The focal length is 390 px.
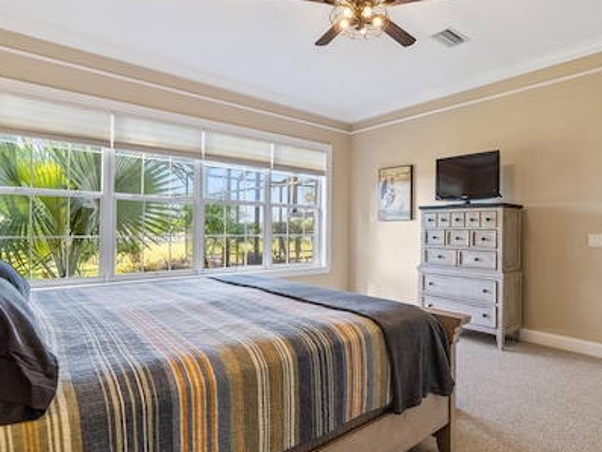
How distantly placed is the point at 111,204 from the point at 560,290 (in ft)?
14.6

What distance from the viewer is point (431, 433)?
184 centimetres

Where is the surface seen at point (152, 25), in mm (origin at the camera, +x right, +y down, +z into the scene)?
(-1190, -1679, 3553)

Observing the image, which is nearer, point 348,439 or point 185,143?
point 348,439

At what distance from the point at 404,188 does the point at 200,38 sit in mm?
2790

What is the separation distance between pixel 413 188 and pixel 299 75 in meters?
1.92

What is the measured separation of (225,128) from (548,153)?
3.52m

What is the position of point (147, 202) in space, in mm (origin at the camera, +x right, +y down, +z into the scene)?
(-1523, -240, 4379)

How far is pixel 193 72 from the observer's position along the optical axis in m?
4.45

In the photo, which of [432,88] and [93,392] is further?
[432,88]

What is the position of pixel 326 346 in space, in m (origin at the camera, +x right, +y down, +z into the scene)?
(0.11, 0.47, 1.51)

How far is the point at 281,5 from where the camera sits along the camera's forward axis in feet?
9.97

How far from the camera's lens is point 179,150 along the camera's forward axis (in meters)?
4.46

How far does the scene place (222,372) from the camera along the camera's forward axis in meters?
1.29

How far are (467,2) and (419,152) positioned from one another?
2.19m

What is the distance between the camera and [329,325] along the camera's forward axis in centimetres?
162

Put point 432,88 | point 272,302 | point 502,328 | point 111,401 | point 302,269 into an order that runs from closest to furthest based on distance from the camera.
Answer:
point 111,401
point 272,302
point 502,328
point 432,88
point 302,269

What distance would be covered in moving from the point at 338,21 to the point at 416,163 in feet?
8.85

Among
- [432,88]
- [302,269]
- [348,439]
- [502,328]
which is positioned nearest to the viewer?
[348,439]

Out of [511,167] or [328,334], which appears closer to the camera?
[328,334]

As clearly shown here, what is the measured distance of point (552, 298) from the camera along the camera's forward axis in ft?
11.2

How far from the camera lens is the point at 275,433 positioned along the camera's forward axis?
52.3 inches

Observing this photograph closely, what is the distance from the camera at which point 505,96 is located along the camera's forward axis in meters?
3.84
